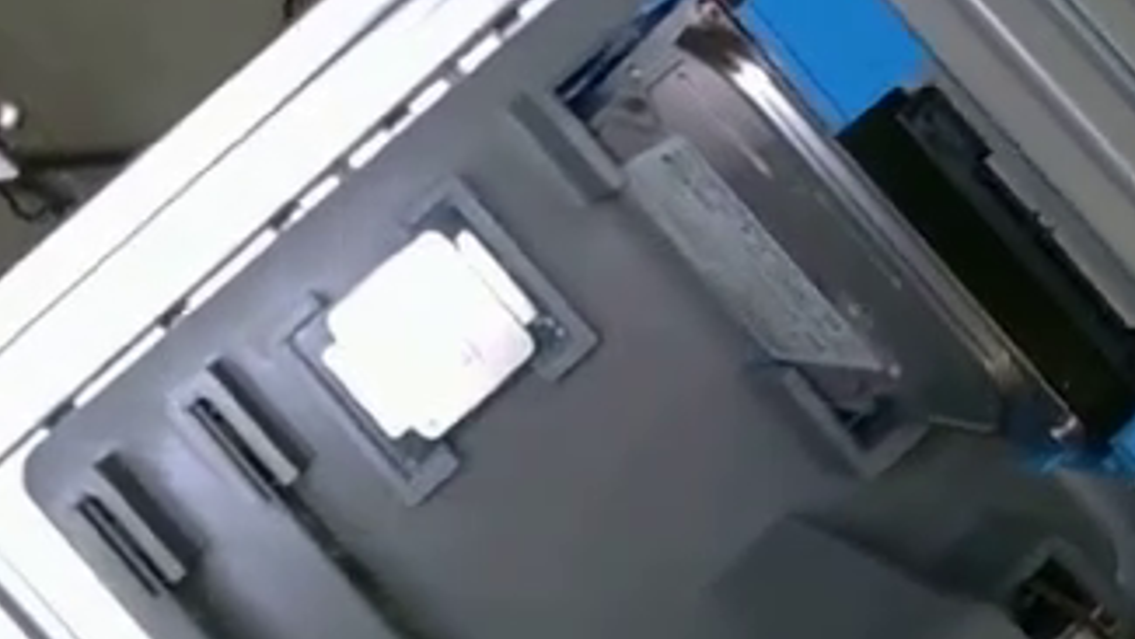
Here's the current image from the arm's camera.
Input: When swapping the CPU chip at (x=424, y=336) and the blue caddy, which object travels toward the left of the frame: the CPU chip at (x=424, y=336) or the blue caddy?
Output: the blue caddy
Input: If this scene were split into depth-ordered layers for compositing, would the layer for the CPU chip at (x=424, y=336) sit above the layer for the blue caddy?
Output: no
Input: To set a block down between the blue caddy and the CPU chip at (x=424, y=336) in the image, which side of the blue caddy should it go on, left or right?
Output: left
Input: Towing the blue caddy and the CPU chip at (x=424, y=336) away from the lens together, is the CPU chip at (x=424, y=336) the trailing one?
Output: no
